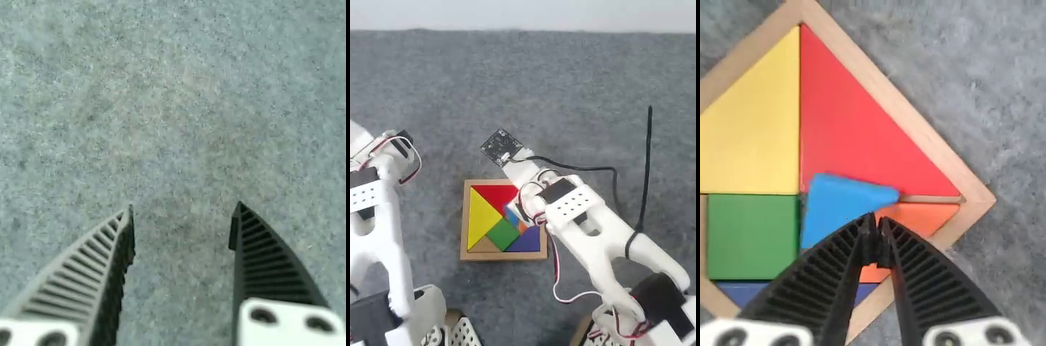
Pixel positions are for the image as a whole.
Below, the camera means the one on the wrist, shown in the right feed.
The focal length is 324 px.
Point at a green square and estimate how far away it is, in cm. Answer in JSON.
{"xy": [751, 235], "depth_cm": 13.5}
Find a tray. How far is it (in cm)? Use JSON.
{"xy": [901, 122], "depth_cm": 14.1}
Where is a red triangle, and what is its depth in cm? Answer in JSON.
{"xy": [851, 137], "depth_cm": 13.9}
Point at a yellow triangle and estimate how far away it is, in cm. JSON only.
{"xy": [750, 129], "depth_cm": 13.4}
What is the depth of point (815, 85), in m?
0.14
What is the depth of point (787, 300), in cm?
8.5
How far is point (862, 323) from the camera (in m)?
0.14
